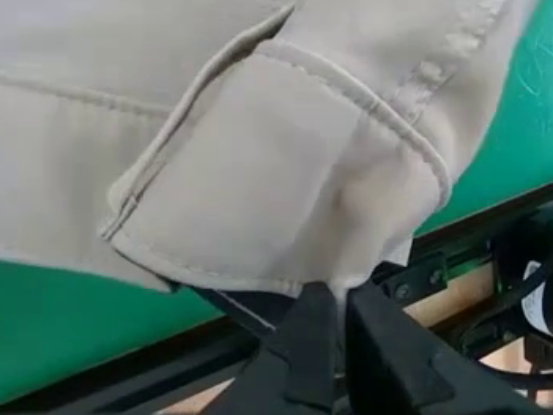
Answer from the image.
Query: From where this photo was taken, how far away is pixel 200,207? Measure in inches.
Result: About 4.9 inches.
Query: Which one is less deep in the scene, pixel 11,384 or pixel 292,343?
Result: Pixel 292,343, it seems.
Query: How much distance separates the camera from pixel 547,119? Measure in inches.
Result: 11.0 inches, roughly.
